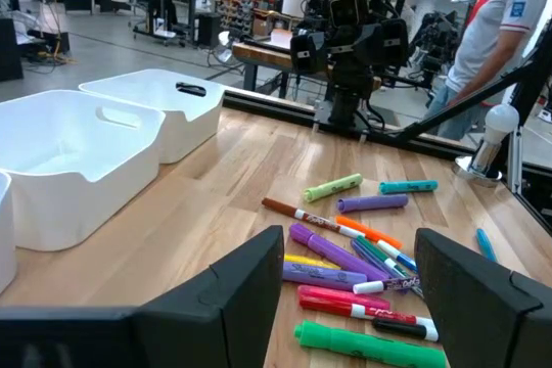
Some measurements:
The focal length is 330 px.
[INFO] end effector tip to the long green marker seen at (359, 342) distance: 0.180m
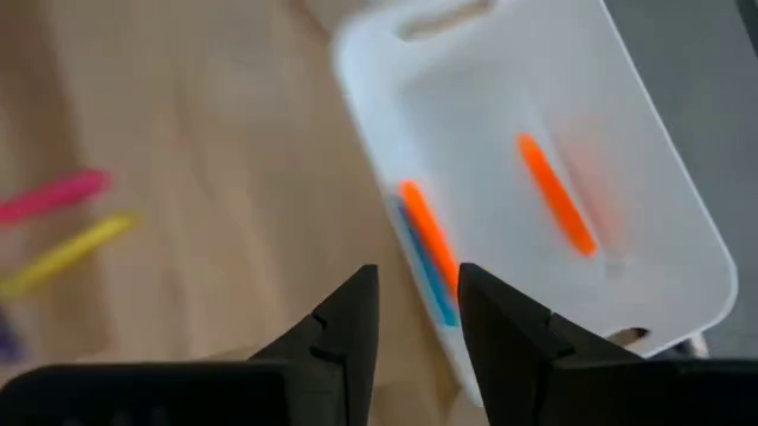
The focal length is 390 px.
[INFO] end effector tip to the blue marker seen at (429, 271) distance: 0.129m
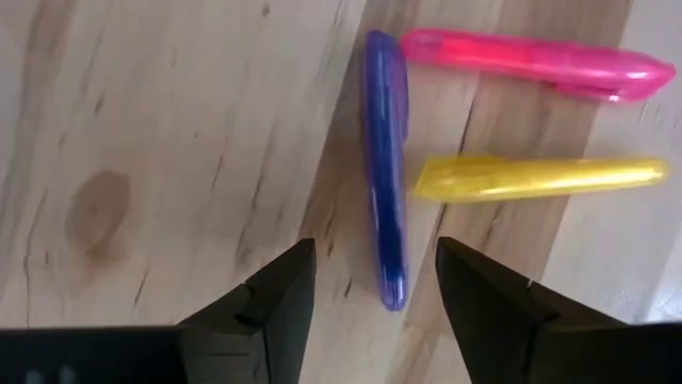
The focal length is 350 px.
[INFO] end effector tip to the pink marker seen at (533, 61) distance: 0.079m
